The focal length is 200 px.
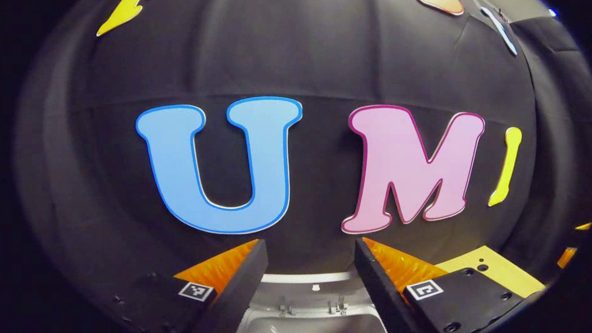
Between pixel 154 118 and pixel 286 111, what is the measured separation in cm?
25.9

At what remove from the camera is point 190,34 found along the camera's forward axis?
0.858ft

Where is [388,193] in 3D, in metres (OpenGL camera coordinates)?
(0.191, -0.066, -0.380)

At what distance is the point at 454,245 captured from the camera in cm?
46.2

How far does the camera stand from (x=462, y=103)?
12.53 inches

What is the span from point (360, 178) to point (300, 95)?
210 mm

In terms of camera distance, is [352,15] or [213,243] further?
[213,243]

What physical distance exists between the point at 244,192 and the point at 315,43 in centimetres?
34.0

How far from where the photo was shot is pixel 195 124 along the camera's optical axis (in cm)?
31.3

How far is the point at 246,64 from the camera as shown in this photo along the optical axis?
0.297 meters

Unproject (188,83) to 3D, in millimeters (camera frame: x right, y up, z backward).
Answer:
(-199, 167, -295)

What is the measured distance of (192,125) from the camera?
12.35 inches

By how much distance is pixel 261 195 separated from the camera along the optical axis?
1.203 feet

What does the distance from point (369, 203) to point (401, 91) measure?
0.876 ft

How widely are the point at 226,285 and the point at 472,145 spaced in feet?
1.789

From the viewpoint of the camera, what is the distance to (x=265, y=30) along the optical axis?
0.279 m

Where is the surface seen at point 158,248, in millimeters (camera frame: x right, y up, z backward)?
(-394, -268, -419)

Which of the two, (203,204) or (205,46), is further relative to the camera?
(203,204)

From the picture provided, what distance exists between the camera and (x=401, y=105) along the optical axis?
0.328 meters

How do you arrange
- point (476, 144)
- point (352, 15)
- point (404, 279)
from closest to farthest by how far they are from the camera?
1. point (404, 279)
2. point (352, 15)
3. point (476, 144)

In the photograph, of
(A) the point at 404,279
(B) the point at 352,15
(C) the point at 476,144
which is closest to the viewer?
(A) the point at 404,279

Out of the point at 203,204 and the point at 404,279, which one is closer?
the point at 404,279

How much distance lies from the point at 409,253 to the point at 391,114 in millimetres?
443
